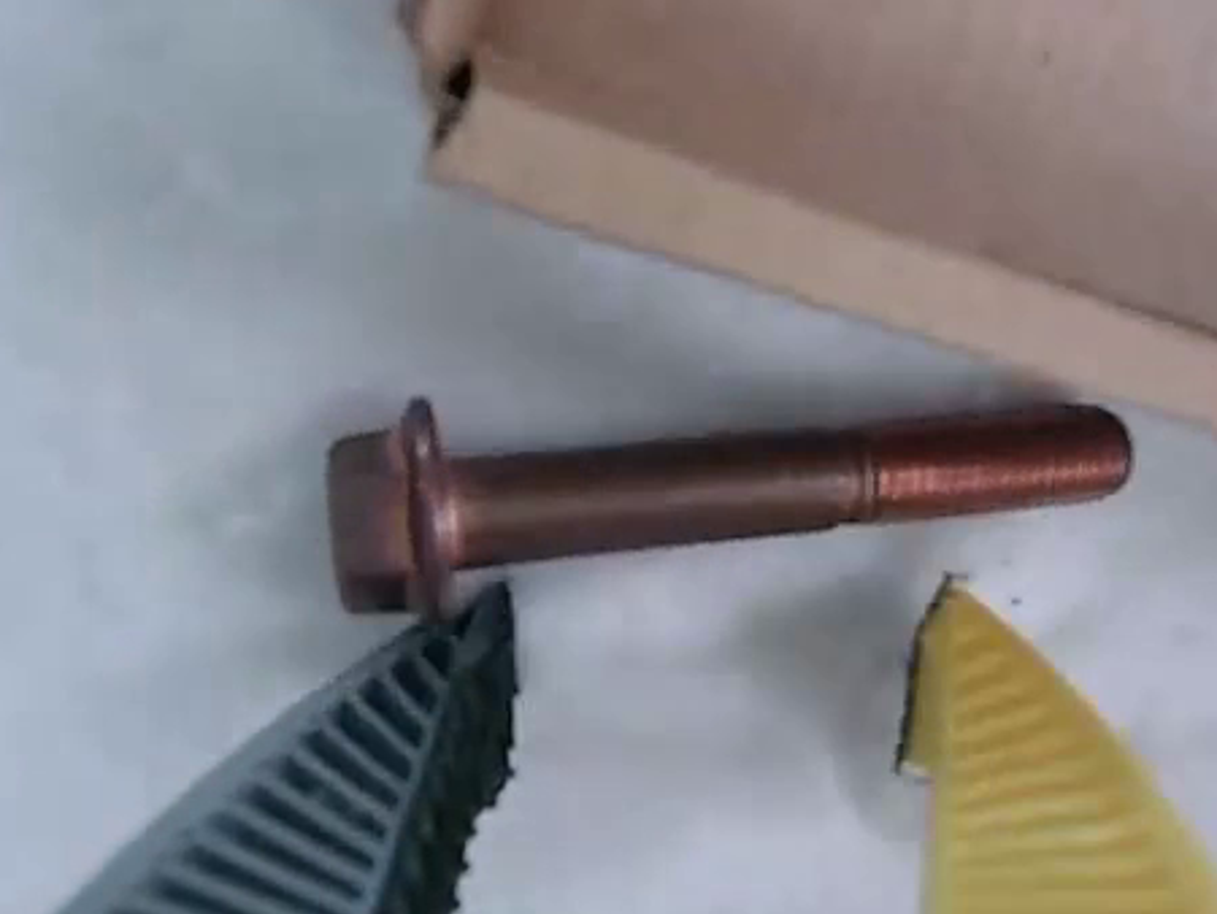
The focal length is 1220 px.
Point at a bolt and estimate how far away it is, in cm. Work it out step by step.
Position in the image: (715, 493)
Endpoints: (328, 508), (1045, 508)
Size in the image = 1045 - 328 = 717 px
Physical size ≈ 7.4 cm
Distance from the camera = focal length * physical size / size in the image = 1220 * 7.4 / 717 = 12.6 cm
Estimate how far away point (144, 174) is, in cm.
11.5
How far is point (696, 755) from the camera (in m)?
0.136
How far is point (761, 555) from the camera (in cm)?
13.2
